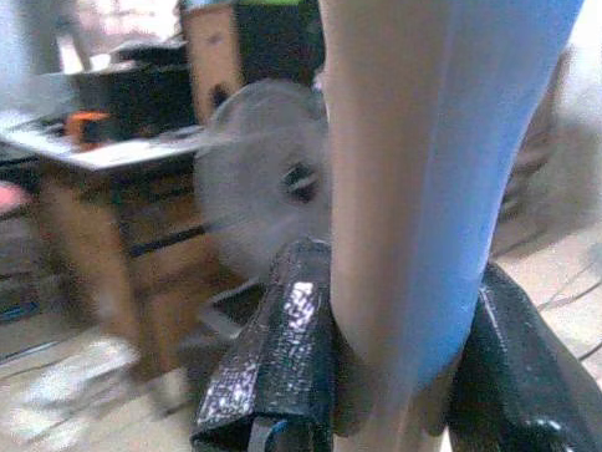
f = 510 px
- Estimate how far from the lens point (264, 107) is. Give it in cm.
- About 101.1 cm.
- Can you tell how far point (506, 360) is from the camera? Give it in cm.
- About 6.1 cm.
- Guess how far point (302, 361) is from the lens. Give it in cm.
- About 6.0 cm.
- Report the depth value at point (345, 404). Give it in cm.
- About 7.4 cm.
